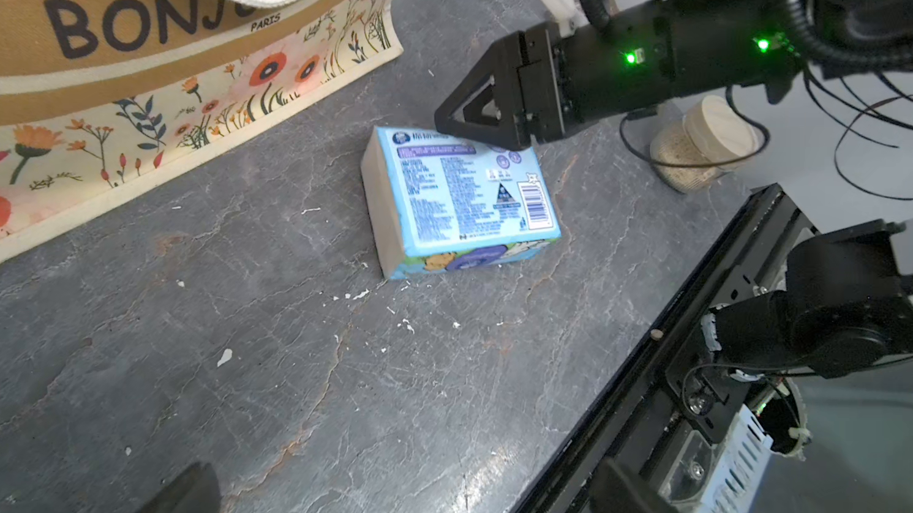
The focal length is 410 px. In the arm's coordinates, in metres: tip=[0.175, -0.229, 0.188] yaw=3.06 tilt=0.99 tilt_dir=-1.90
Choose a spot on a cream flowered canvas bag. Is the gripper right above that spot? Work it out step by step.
Cream flowered canvas bag: pixel (16, 30)
Spot straight below the gripper: (303, 472)
Offset right in the image ≈ -0.142 m
Offset up in the image ≈ 0.145 m
Image right, in the arm's axes = (cos(yaw), sin(yaw)) = (cos(3.06), sin(3.06)) = (-0.997, 0.082)
Image up, in the arm's axes = (-sin(yaw), cos(yaw)) = (-0.082, -0.997)
Move = offset right × image right + offset up × image up = -0.142 × (-0.997, 0.082) + 0.145 × (-0.082, -0.997) = (0.130, -0.156) m
Target = tip + move = (0.175, -0.229) + (0.130, -0.156) = (0.305, -0.385) m
Length of the move = √(0.130² + (-0.156)²) = 0.203 m
Lined up (within 0.02 m)? 0.203 ≥ 0.02, so no
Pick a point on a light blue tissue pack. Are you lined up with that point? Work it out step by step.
Light blue tissue pack: pixel (462, 196)
Spot straight below the gripper: (303, 472)
Offset right in the image ≈ 0.087 m
Offset up in the image ≈ 0.166 m
Image right, in the arm's axes = (cos(yaw), sin(yaw)) = (cos(3.06), sin(3.06)) = (-0.997, 0.082)
Image up, in the arm's axes = (-sin(yaw), cos(yaw)) = (-0.082, -0.997)
Move = offset right × image right + offset up × image up = 0.087 × (-0.997, 0.082) + 0.166 × (-0.082, -0.997) = (-0.100, -0.158) m
Target = tip + move = (0.175, -0.229) + (-0.100, -0.158) = (0.075, -0.387) m
Length of the move = √((-0.100)² + (-0.158)²) = 0.187 m
Lined up (within 0.02 m)? 0.187 ≥ 0.02, so no
